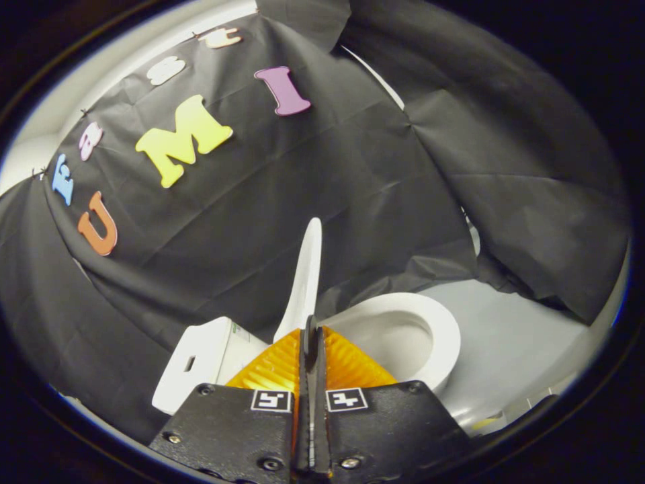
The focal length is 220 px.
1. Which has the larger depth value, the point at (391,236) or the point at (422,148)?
the point at (391,236)
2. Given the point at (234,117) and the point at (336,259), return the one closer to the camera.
the point at (234,117)
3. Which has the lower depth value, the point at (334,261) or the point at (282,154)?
the point at (282,154)
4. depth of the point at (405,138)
around 32.5 inches
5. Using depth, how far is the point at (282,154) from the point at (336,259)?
around 24.8 inches
